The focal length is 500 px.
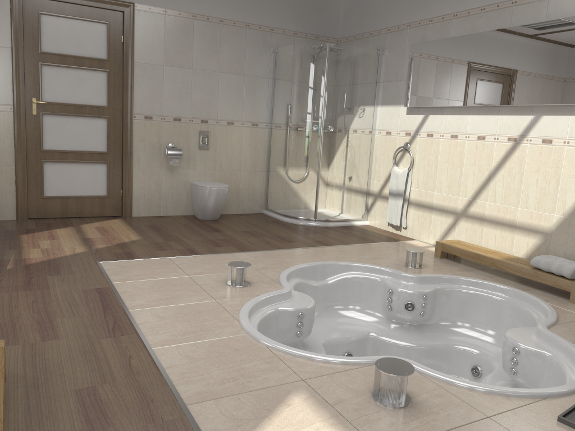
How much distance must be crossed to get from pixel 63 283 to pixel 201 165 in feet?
8.86

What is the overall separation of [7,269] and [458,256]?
349 centimetres

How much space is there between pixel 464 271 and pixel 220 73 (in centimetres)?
328

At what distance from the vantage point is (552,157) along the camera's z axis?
12.1 ft

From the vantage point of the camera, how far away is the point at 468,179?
439 cm

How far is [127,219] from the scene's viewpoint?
16.7ft

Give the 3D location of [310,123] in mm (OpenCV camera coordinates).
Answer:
(246, -968, 5250)

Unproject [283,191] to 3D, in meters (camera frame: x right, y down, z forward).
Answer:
(-0.05, -0.27, 5.58)

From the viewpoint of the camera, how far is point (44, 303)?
2667 millimetres

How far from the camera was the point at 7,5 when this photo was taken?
173 inches

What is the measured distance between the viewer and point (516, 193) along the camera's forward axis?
397 centimetres

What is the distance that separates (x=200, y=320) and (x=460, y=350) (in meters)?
1.90

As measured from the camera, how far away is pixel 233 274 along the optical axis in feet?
10.4

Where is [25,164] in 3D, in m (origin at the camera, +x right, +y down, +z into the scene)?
(-2.46, -0.48, 4.67)

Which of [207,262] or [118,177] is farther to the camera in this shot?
[118,177]

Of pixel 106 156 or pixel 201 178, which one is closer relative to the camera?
pixel 106 156

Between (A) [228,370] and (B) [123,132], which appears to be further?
(B) [123,132]

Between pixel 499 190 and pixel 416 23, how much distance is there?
191 centimetres

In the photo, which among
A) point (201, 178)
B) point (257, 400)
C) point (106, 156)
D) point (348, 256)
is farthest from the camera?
point (201, 178)

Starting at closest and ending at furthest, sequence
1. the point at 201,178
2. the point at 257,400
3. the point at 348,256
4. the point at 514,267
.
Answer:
the point at 257,400 < the point at 514,267 < the point at 348,256 < the point at 201,178

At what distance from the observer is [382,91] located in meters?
5.37

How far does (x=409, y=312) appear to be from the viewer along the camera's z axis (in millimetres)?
3498

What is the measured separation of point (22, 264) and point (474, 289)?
3142 millimetres
